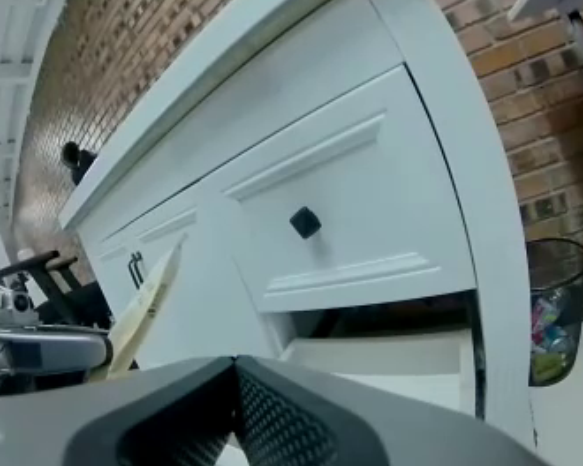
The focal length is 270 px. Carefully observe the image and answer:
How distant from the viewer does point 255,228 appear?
352 millimetres

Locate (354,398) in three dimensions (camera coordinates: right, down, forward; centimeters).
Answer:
(2.0, 4.8, 7.2)

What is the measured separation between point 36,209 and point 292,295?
3.708 meters

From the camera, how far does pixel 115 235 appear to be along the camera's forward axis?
555 millimetres

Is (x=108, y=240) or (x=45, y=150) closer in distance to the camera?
(x=108, y=240)

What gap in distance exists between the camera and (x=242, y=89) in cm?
29.6

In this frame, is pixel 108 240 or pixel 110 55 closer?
pixel 108 240

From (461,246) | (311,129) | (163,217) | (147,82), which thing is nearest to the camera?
(461,246)

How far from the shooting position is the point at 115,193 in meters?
0.501

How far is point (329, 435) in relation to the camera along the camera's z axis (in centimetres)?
5.5

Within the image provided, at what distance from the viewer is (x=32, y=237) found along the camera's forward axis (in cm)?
285.5

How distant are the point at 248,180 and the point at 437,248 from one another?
0.738ft

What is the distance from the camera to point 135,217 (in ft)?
1.603

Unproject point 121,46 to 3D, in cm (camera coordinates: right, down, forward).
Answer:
(-77.6, -91.2, 95.0)

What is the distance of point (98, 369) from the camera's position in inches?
6.13

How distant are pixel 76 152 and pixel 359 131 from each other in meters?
1.226

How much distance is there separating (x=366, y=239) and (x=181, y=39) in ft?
3.331

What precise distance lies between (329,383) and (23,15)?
3.008 meters

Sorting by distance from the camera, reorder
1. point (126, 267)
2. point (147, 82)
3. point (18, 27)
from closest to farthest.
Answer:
point (126, 267) → point (147, 82) → point (18, 27)

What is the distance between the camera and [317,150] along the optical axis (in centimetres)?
27.9

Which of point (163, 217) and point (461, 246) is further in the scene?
point (163, 217)

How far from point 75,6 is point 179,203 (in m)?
1.892

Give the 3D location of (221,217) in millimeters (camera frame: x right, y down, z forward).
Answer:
(-99, -22, 373)
